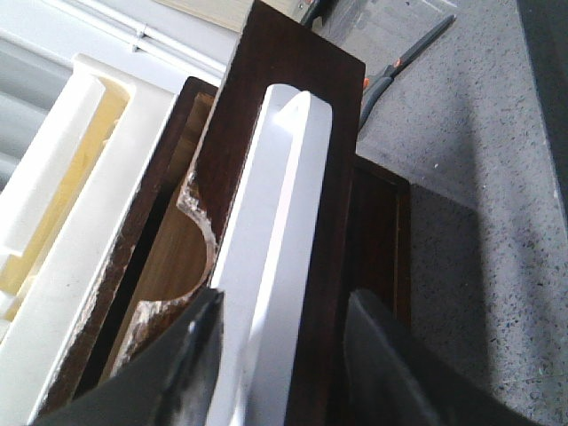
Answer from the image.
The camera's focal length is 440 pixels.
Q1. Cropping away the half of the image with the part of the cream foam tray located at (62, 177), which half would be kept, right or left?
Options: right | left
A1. right

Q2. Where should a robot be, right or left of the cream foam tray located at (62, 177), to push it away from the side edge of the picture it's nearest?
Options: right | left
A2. left

